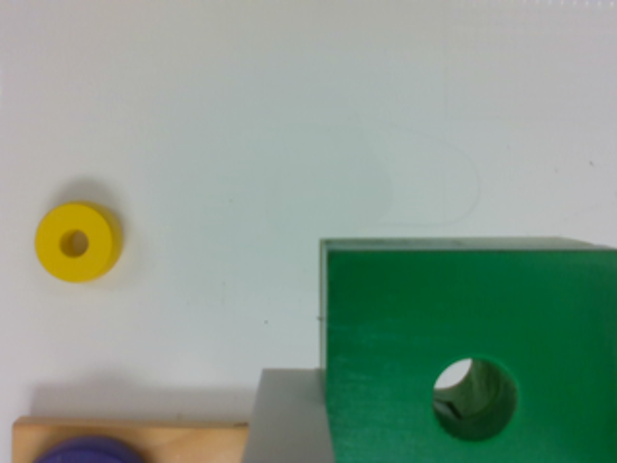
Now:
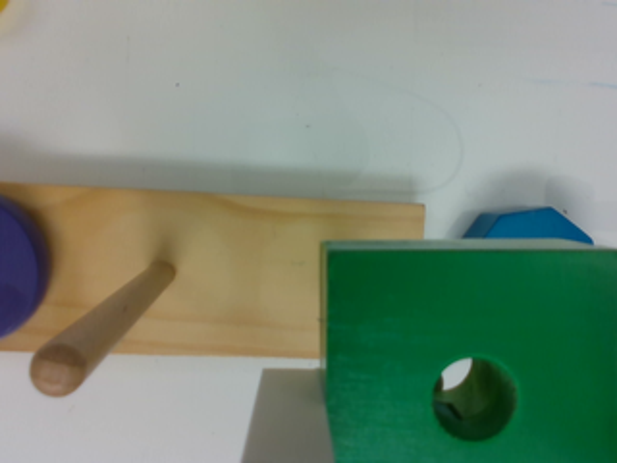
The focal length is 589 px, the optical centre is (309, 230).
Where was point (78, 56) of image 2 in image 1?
[179, 301]
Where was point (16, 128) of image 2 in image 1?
[124, 366]
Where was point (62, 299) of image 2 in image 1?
out of view
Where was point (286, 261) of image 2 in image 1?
out of view
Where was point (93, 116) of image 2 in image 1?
[192, 353]
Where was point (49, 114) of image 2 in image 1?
[153, 353]
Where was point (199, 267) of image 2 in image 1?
out of view
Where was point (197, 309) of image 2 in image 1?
out of view
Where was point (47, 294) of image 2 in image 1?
out of view
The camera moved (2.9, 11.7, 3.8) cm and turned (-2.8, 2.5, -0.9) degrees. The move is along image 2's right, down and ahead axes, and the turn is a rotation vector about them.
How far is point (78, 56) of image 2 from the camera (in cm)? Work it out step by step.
Match in image 1: (179, 301)
Lens distortion: small
Corrected for the turn = (179, 301) rotated by (2.8, -2.5, 0.9) degrees = (152, 270)
Disparity in y = 270 − 56 = 214 px
Pixels from centre = 270 − 230 = 40 px
Depth = (focal length × move down − pixels from centre × move ahead) ÷ disparity = (589 × 11.7 − 40 × 3.8) ÷ 214 = (6891.3 − 152) ÷ 214 = 6739.3 ÷ 214 = 31.5 cm
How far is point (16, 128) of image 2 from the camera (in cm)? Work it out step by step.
Match in image 1: (124, 366)
Lens distortion: small
Corrected for the turn = (124, 366) rotated by (2.8, -2.5, 0.9) degrees = (95, 335)
Disparity in y = 335 − 128 = 207 px
Pixels from centre = 335 − 230 = 105 px
Depth = (focal length × move down − pixels from centre × move ahead) ÷ disparity = (589 × 11.7 − 105 × 3.8) ÷ 207 = (6891.3 − 399) ÷ 207 = 6492.3 ÷ 207 = 31.4 cm
